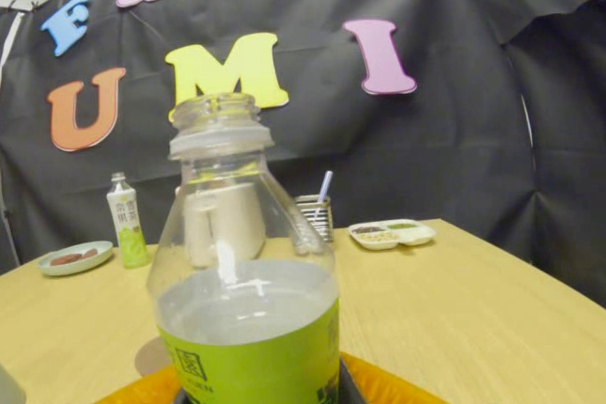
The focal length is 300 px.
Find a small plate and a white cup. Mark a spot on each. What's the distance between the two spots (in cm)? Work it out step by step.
Small plate: pixel (379, 236), depth ≈ 52.9 cm
White cup: pixel (225, 222), depth ≈ 9.0 cm
Offset across the image ≈ 21.5 cm
Depth offset = 52.9 - 9.0 = 43.9 cm
Total distance = sqrt(offset across the image^2 + depth offset^2) = sqrt(21.5^2 + 43.9^2) = 48.9 cm
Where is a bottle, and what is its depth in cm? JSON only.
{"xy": [241, 278], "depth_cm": 8.6}
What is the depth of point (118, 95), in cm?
73.1
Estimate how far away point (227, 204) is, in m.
0.091
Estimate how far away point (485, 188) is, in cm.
65.4
